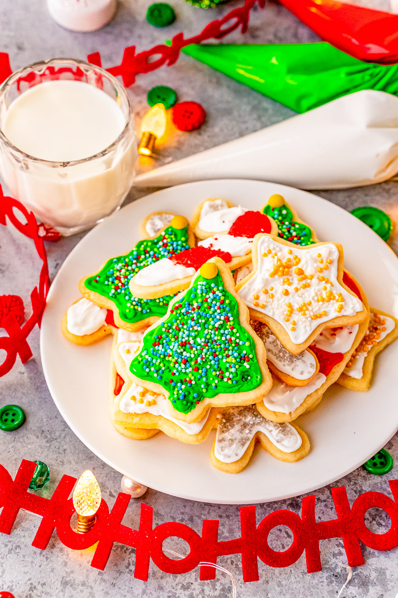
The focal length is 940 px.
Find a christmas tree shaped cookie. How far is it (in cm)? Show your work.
Pixel: (204, 349)
Opposite edges: (189, 421), (221, 260)
Apparent span = √((221 - 189)² + (421 - 260)²) = 164 px
True span ≈ 8.8 cm
Distance = focal length · true span / apparent span = 940 · 8.8 / 164 = 50.4 cm
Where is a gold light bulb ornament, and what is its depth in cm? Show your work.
Pixel: (86, 501)
Opposite edges: (84, 533), (88, 470)
Apparent span = √((88 - 84)² + (533 - 470)²) = 63 px
True span ≈ 3.5 cm
Distance = focal length · true span / apparent span = 940 · 3.5 / 63 = 52.2 cm
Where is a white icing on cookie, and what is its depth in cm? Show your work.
Pixel: (298, 287)
Opposite edges: (256, 270), (362, 310)
Apparent span = √((362 - 256)² + (310 - 270)²) = 113 px
True span ≈ 6.3 cm
Distance = focal length · true span / apparent span = 940 · 6.3 / 113 = 52.4 cm
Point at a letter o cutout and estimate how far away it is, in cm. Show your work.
Pixel: (292, 549)
Opposite edges: (275, 566), (286, 509)
Apparent span = √((286 - 275)² + (566 - 509)²) = 58 px
True span ≈ 3.2 cm
Distance = focal length · true span / apparent span = 940 · 3.2 / 58 = 51.9 cm
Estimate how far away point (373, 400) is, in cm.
54.4
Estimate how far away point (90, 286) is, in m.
0.558
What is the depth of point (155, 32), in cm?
71.2
